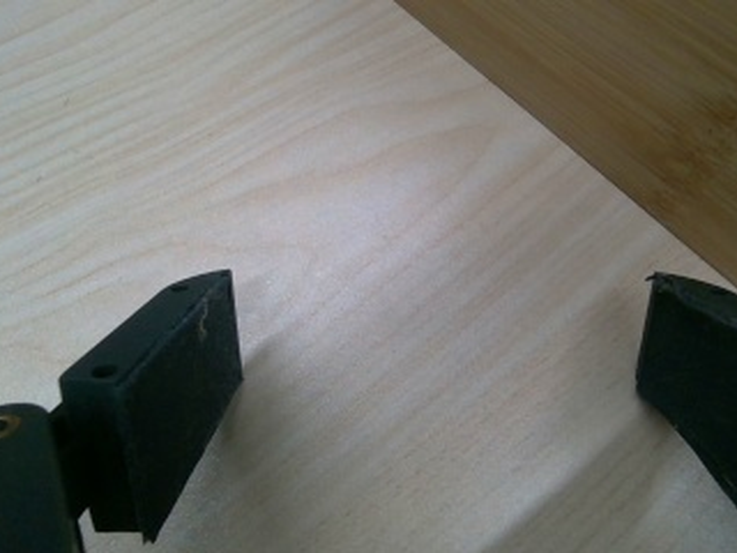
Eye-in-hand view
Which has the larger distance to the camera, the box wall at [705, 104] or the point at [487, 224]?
the point at [487, 224]
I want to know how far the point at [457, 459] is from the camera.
around 9.3 cm
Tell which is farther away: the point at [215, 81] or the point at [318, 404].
the point at [215, 81]
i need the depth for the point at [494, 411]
around 9.7 cm
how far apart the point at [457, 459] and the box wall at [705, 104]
around 8.1 cm
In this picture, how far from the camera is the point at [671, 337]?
around 7.9 cm
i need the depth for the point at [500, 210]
around 11.8 cm
